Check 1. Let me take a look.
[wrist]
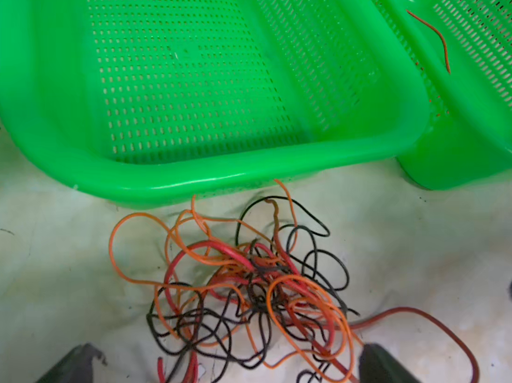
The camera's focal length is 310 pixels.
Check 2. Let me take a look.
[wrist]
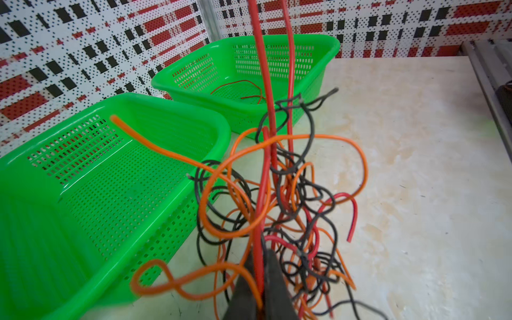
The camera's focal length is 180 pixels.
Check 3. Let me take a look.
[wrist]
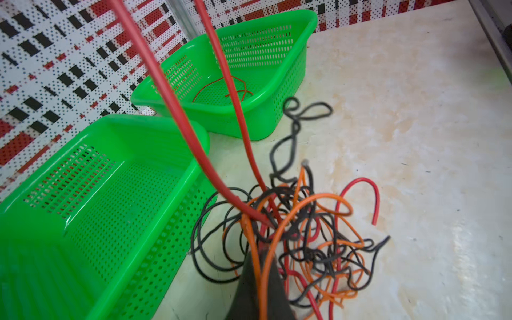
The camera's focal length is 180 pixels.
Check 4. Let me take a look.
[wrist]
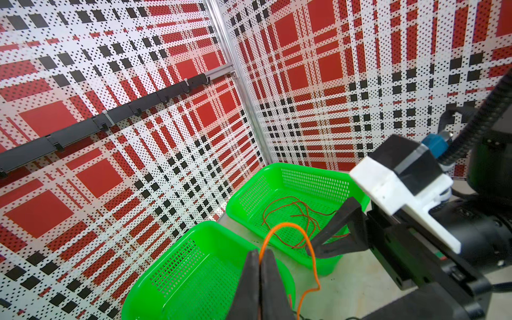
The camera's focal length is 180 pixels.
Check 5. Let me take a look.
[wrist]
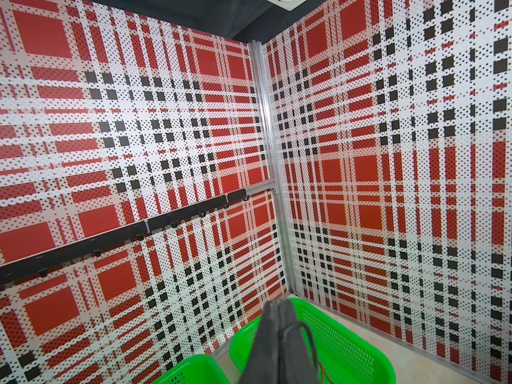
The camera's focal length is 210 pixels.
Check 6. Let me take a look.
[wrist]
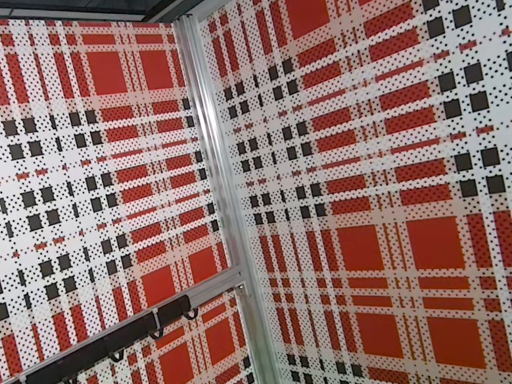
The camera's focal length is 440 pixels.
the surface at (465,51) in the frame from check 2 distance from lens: 41.1 cm
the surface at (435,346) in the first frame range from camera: 25.9 cm
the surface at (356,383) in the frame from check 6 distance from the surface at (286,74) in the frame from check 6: 53.0 cm
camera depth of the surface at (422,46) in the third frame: 31.6 cm
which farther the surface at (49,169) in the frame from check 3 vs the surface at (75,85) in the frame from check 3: The surface at (75,85) in the frame from check 3
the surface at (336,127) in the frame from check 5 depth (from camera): 65.0 cm
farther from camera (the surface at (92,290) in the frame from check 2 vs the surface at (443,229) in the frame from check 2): The surface at (443,229) in the frame from check 2
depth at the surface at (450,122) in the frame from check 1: 26.3 cm
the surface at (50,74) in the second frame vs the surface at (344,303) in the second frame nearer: The surface at (344,303) in the second frame
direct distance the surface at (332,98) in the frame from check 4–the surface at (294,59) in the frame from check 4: 17.9 cm
